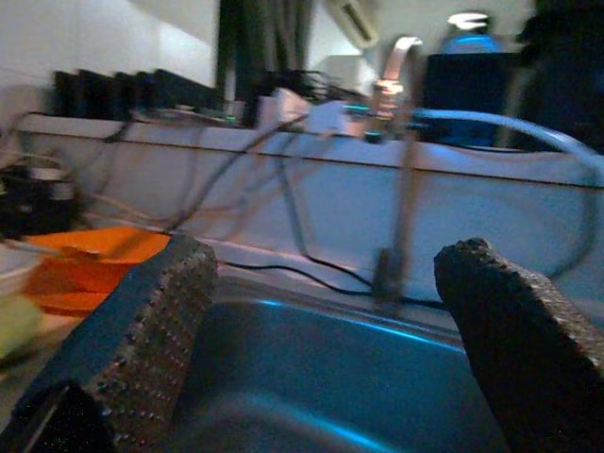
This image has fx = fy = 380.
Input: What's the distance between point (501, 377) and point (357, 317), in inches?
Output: 17.7 inches
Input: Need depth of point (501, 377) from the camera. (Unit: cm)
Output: 7.5 centimeters
